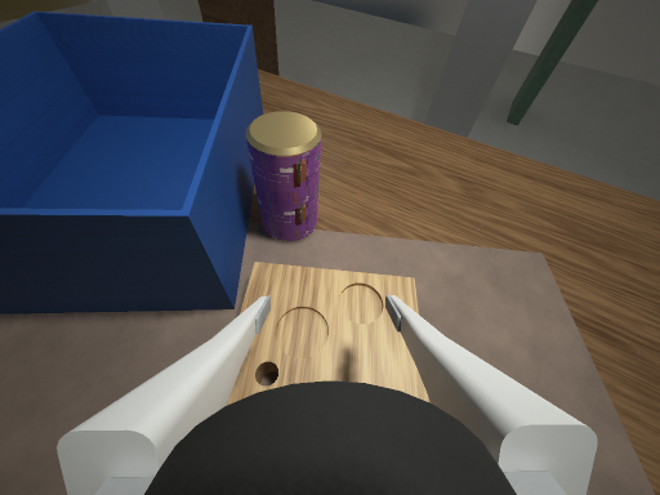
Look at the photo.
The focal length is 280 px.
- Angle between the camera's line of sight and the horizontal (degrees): 53
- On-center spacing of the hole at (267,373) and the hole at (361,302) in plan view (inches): 3.7
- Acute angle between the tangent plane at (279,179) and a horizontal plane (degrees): 90
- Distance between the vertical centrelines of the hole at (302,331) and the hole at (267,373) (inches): 1.6
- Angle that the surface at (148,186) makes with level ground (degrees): 0
